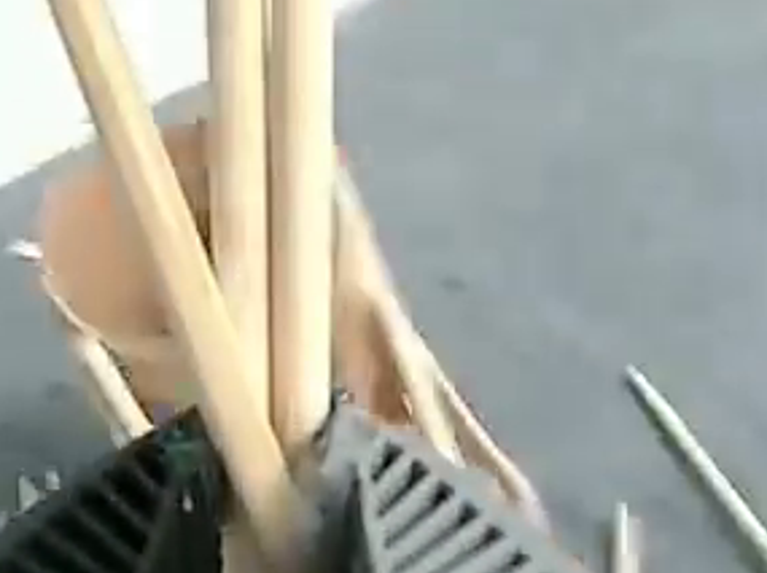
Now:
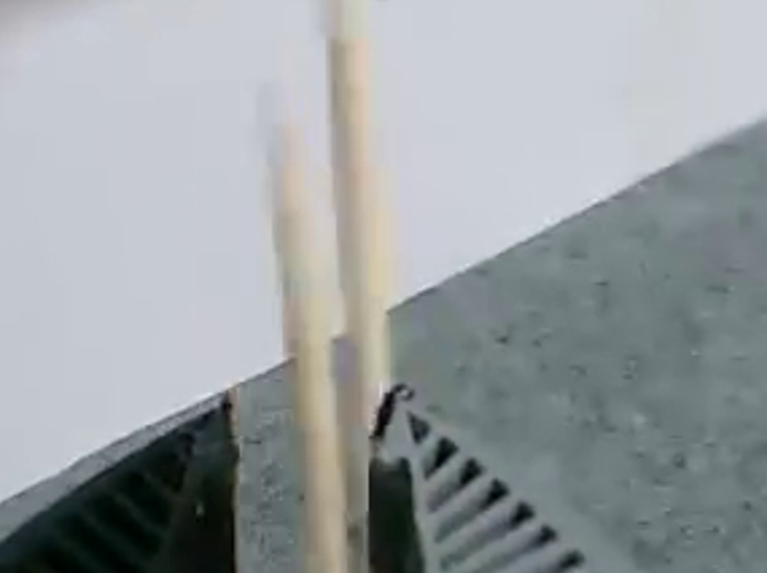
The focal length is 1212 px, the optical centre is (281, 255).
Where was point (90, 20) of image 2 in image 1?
out of view
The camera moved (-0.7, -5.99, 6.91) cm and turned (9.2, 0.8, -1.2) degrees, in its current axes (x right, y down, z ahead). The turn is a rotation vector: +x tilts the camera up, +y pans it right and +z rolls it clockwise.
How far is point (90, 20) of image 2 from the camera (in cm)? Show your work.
In image 1: out of view, so can't triangulate
Depth: about 41.7 cm
